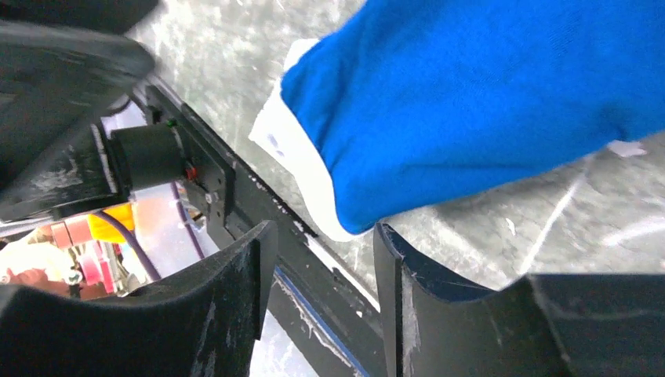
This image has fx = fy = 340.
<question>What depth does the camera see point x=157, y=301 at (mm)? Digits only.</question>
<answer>63</answer>
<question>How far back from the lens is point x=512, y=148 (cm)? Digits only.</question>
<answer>10.6</answer>
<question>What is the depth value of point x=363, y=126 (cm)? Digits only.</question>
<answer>14.6</answer>
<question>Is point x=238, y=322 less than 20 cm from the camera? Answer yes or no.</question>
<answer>Yes</answer>
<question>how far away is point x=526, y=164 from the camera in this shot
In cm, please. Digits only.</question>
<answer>10.8</answer>
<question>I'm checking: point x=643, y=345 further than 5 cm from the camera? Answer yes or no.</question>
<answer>No</answer>
